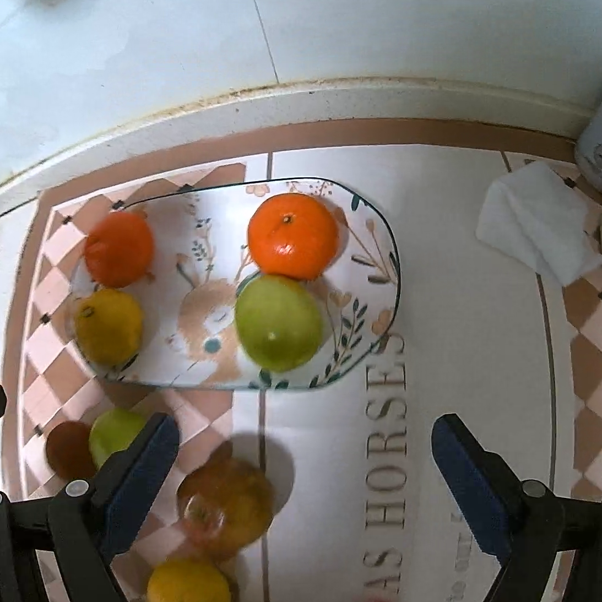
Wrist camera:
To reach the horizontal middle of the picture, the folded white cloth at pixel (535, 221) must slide left.
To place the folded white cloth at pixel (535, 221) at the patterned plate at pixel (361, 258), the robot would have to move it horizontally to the left in the image.
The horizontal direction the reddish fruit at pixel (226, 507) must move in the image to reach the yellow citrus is left.
